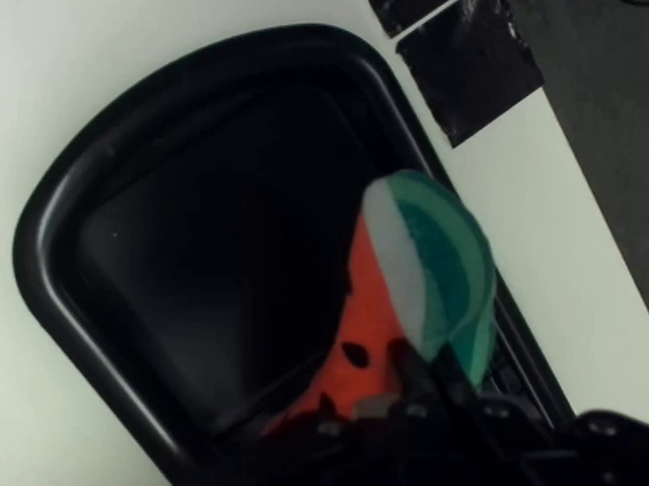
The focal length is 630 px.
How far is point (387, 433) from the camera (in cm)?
12.2
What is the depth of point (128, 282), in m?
0.244
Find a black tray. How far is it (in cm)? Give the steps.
Pixel: (187, 226)
Opposite edges: (73, 360), (400, 92)
Apparent size = sqrt((400 - 73)^2 + (360 - 92)^2) = 423 px
Physical size: about 15.0 cm
Depth = focal length * physical size / apparent size = 630 * 15.0 / 423 = 22.3 cm
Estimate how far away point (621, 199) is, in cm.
111.2
